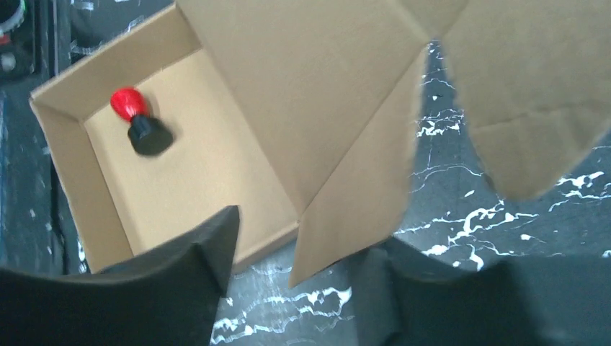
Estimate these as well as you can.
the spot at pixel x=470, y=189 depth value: 29.4 centimeters
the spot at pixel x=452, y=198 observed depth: 29.5 centimeters
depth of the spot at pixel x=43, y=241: 35.5 centimeters
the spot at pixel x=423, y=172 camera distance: 30.4 centimeters
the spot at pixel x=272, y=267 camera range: 30.6 centimeters
